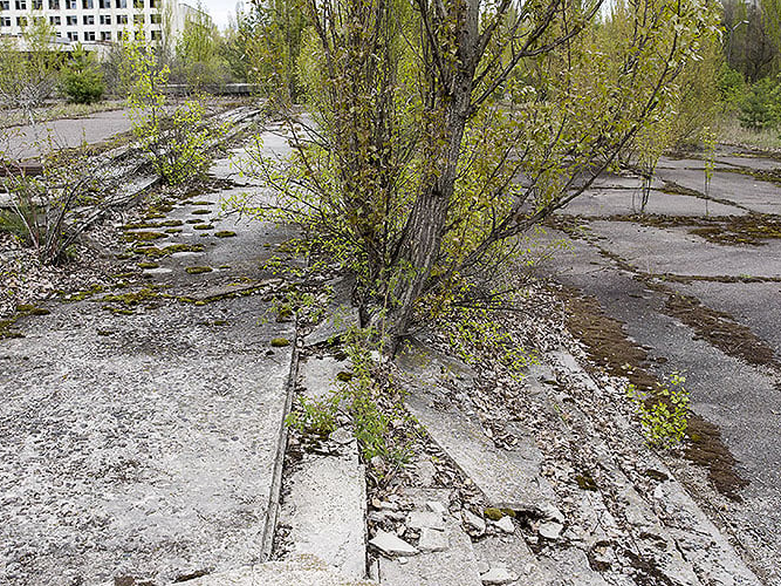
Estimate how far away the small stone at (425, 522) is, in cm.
244.5
